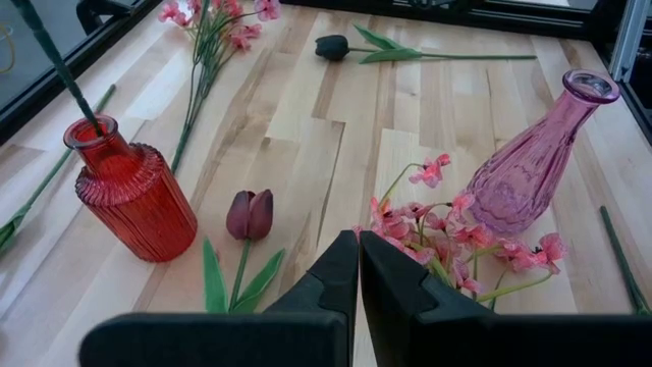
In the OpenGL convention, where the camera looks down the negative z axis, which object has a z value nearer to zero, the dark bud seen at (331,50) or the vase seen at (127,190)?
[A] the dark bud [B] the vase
[B]
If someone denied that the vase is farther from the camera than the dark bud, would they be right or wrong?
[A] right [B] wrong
[A]
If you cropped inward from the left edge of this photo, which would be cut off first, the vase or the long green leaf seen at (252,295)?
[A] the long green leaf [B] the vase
[B]
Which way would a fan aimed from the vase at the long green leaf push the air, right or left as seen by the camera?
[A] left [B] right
[B]
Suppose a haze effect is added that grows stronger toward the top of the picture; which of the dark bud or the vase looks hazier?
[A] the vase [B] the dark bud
[B]
